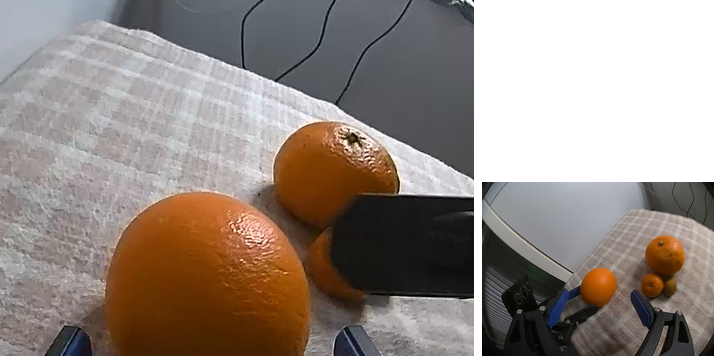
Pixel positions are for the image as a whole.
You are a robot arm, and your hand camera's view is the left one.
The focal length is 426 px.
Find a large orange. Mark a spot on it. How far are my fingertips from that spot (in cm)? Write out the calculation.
Where the fingertips would meet: pixel (212, 332), depth ~ 13.1 cm
Large orange: pixel (207, 302), depth ~ 10.1 cm
Ahead = object depth - fingertip depth = 10.1 - 13.1 = -3.0 cm
Right of the fingertips ~ -0.1 cm
Down from the fingertips ~ -1.5 cm
Distance = sqrt(ahead**2 + right**2 + down**2) = sqrt((-3.0)**2 + (-0.1)**2 + (-1.5)**2) = 3.4 cm
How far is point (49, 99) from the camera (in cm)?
23.4
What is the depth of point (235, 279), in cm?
10.3
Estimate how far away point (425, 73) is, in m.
0.612
